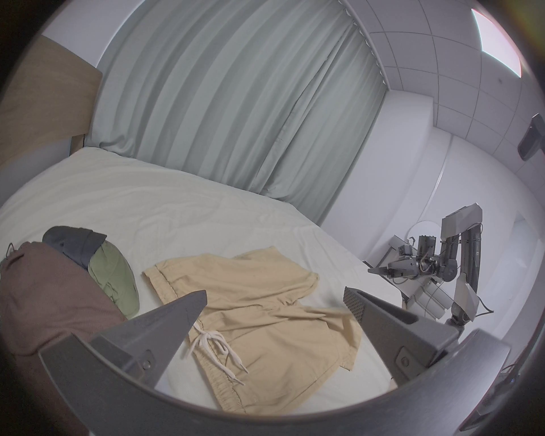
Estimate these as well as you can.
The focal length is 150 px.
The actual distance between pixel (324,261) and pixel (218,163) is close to 1025 mm.
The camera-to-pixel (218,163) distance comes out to 1094 mm.
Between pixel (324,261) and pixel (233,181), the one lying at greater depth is pixel (233,181).
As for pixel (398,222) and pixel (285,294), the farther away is pixel (398,222).
